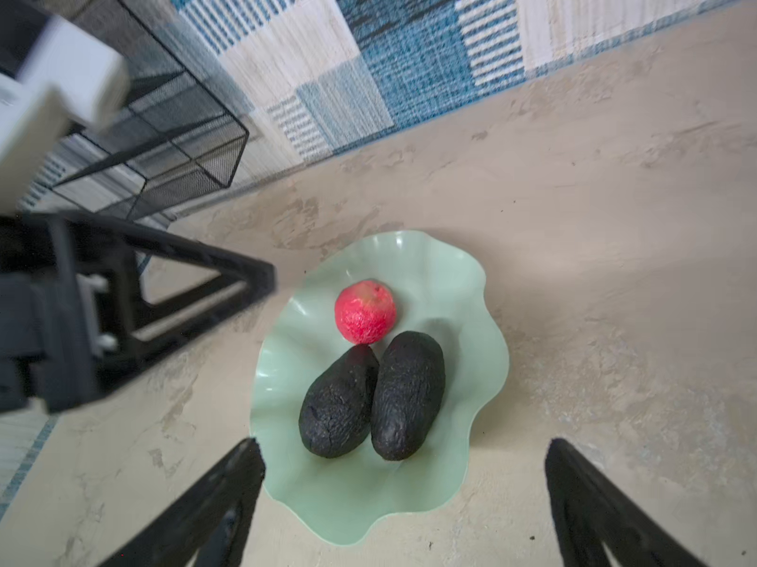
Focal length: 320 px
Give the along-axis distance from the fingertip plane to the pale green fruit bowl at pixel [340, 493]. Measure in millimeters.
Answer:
76
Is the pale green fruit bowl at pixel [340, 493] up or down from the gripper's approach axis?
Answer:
down
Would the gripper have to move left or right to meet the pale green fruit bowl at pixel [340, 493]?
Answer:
left
